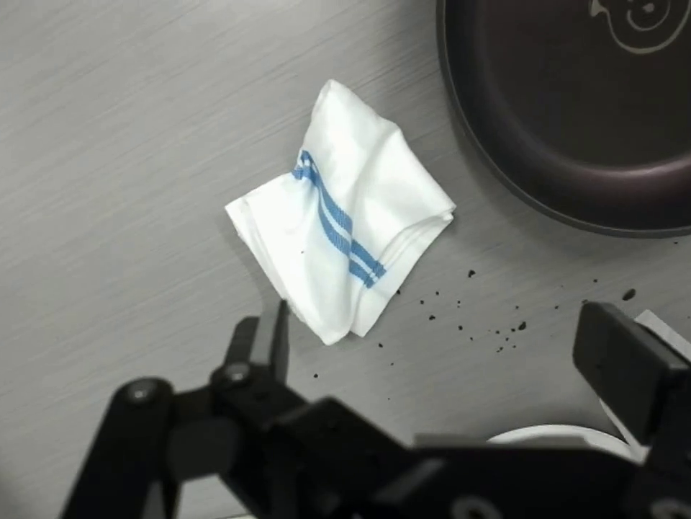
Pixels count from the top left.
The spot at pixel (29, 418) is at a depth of 0.512 meters.
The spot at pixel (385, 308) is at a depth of 0.467 meters.
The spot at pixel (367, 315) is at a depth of 0.452 meters.
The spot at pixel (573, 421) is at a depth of 0.495 meters.
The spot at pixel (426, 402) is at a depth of 0.498 meters.
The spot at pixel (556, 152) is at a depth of 0.411 meters.
